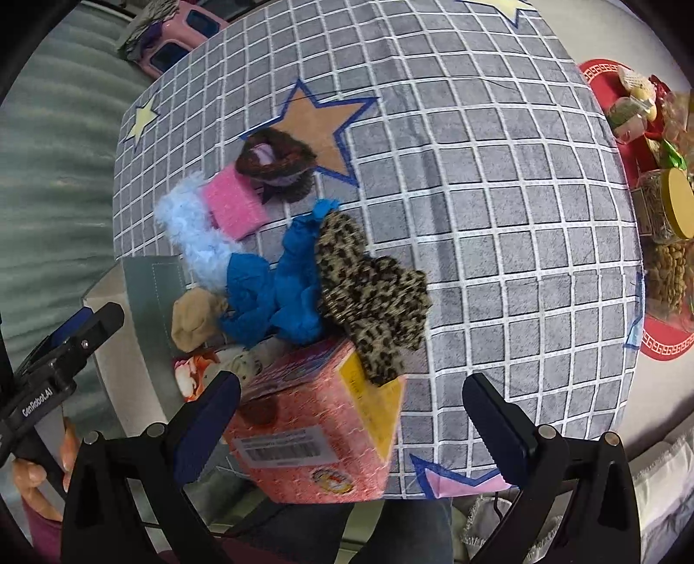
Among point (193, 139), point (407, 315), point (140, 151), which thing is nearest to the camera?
point (407, 315)

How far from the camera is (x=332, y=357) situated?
0.452ft

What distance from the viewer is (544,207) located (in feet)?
0.610

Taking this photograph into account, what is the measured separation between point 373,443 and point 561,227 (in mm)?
237

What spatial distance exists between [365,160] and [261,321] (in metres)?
0.172

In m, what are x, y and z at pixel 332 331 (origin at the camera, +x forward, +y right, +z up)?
(0.203, -0.013, -0.027)

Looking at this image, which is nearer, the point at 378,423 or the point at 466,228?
the point at 378,423

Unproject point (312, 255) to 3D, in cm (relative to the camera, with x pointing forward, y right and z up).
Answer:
(22.5, -3.2, 3.4)

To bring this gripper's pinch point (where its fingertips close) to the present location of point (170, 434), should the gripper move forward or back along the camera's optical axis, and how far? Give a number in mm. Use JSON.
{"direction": "back", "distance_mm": 69}

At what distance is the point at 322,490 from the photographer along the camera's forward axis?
0.387 ft

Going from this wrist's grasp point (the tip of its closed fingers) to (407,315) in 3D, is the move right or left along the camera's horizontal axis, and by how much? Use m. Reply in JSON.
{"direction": "right", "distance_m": 0.037}

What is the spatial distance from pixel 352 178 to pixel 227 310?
6.84 inches

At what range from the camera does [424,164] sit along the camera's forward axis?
213 mm

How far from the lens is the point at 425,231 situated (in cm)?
22.3

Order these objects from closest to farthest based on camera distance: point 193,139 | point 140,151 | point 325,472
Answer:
1. point 325,472
2. point 193,139
3. point 140,151

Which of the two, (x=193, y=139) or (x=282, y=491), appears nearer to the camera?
(x=282, y=491)

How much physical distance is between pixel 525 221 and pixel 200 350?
1.155 feet

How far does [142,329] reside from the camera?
0.228 metres

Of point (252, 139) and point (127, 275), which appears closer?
point (252, 139)

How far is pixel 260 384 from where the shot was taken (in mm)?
140

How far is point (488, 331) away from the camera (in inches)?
8.61

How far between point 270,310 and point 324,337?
0.051 metres

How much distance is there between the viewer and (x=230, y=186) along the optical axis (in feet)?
0.712

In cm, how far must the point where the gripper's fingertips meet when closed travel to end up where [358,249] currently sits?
8.0

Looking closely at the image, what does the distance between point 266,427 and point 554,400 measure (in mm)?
270

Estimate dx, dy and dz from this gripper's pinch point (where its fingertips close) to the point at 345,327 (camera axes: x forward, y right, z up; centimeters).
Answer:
(3.8, -0.3, 1.7)

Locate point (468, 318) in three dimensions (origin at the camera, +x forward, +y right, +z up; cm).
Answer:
(22.3, 10.6, -2.0)
